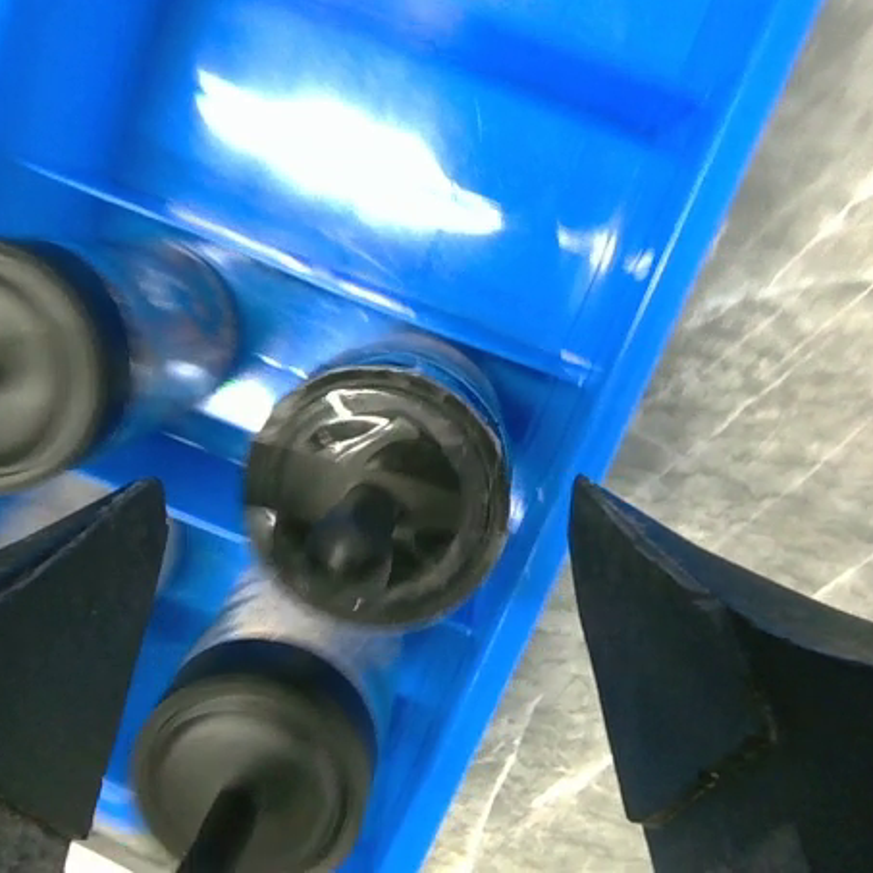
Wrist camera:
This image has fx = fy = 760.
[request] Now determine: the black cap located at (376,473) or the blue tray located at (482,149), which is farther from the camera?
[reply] The blue tray.
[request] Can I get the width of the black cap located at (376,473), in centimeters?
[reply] Roughly 5.9 cm.
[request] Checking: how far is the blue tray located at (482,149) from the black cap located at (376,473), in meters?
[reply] Roughly 0.144 m.
